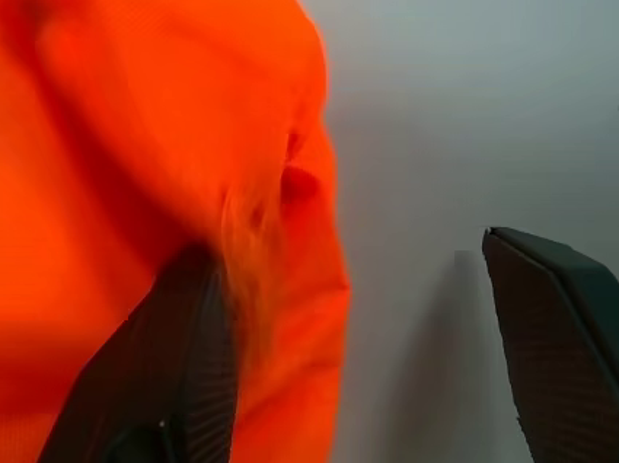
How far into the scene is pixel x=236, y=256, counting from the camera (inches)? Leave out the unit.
3.6

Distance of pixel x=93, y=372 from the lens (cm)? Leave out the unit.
6.8

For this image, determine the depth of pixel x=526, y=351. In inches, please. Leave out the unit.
3.4

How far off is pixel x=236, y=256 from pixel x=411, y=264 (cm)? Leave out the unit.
3.3

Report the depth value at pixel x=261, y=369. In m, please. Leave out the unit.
0.102

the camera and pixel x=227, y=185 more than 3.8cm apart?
yes

